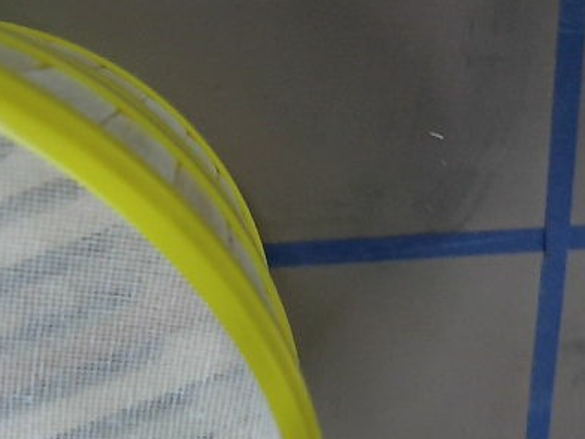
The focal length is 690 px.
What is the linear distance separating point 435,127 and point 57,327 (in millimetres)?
161

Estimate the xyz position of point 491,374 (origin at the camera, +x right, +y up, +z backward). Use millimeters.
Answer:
(83, -65, -290)

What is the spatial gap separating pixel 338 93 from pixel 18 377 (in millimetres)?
152

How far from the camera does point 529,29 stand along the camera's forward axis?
0.261 metres

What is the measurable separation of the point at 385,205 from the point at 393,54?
0.057 meters

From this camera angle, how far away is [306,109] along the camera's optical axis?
262 millimetres

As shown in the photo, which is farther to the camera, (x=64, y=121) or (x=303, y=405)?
(x=303, y=405)

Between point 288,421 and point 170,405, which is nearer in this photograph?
point 288,421

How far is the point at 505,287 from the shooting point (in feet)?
0.925

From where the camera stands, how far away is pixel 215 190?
133 mm

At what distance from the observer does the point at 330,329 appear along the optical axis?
0.920 ft

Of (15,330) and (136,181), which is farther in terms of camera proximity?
(15,330)

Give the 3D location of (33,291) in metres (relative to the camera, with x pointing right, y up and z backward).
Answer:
(-0.063, -0.018, -0.165)

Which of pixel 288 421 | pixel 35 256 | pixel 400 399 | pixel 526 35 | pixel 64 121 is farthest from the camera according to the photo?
pixel 400 399

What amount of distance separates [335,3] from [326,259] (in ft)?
0.314

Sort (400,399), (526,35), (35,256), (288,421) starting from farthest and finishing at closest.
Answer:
(400,399)
(526,35)
(35,256)
(288,421)

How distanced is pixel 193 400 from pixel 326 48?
14.3 cm

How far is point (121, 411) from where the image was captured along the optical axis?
0.573 ft

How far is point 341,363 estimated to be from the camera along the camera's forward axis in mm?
284

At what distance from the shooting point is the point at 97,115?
0.375ft

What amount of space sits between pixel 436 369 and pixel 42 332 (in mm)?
175

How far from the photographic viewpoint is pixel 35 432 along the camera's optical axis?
174 millimetres

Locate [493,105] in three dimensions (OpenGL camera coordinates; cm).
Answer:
(7.6, 4.3, -26.6)
